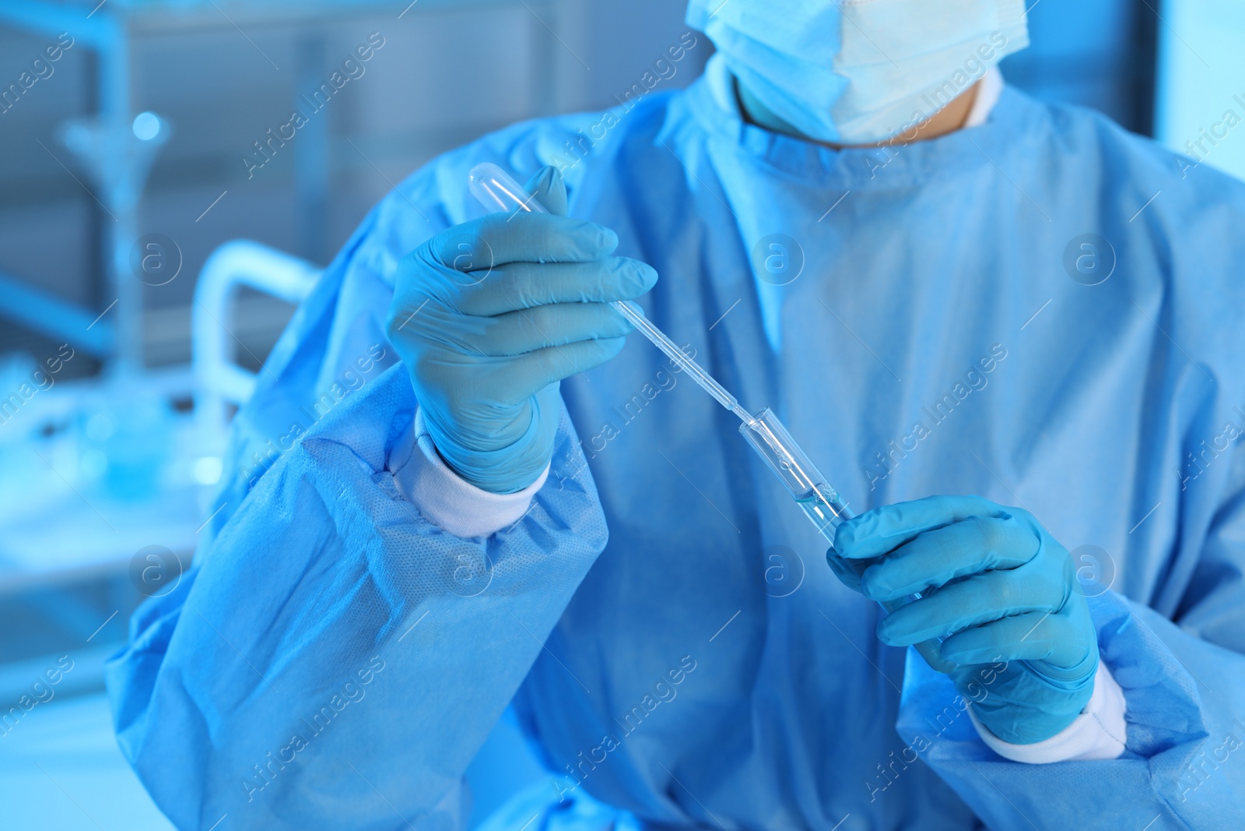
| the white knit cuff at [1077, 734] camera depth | 31 inches |
